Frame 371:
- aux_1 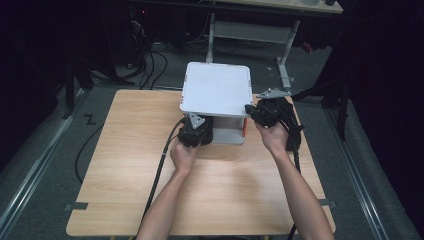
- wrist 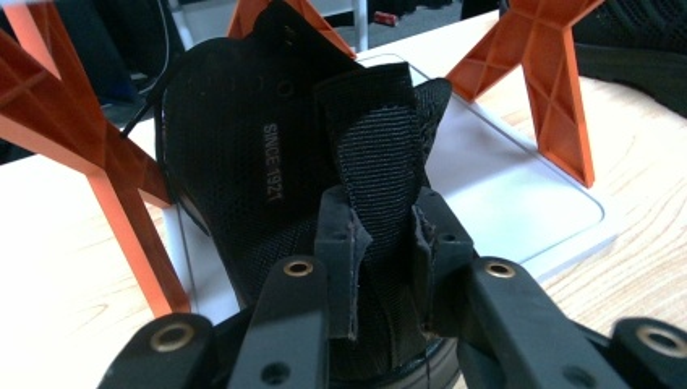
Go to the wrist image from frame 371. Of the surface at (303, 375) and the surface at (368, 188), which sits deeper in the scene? the surface at (368, 188)
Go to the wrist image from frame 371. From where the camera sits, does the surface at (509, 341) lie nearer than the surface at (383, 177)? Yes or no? yes
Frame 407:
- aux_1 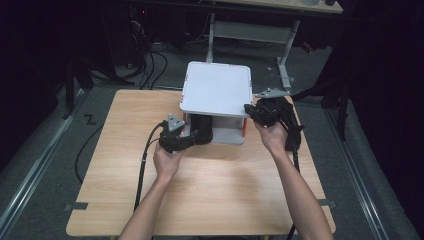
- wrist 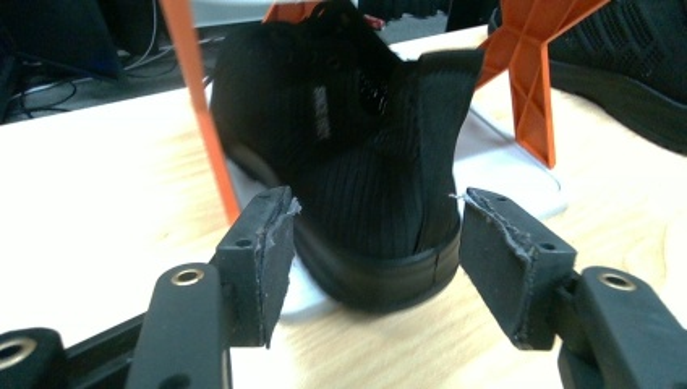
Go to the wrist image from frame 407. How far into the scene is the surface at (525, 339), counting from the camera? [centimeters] approximately 7.6 cm
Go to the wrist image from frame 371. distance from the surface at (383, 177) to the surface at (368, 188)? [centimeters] approximately 0.5 cm
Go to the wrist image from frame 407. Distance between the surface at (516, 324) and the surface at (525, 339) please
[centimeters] approximately 0.4 cm
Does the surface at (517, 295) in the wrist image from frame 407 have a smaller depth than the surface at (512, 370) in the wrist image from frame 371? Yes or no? no
